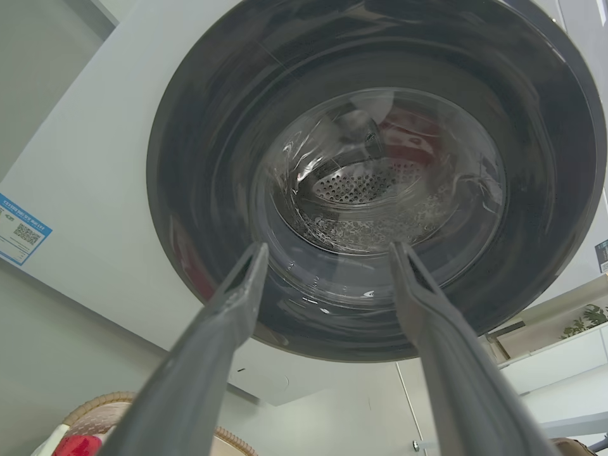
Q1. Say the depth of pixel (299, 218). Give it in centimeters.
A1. 42.3 cm or so.

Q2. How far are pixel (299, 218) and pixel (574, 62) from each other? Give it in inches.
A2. Approximately 12.7 in.

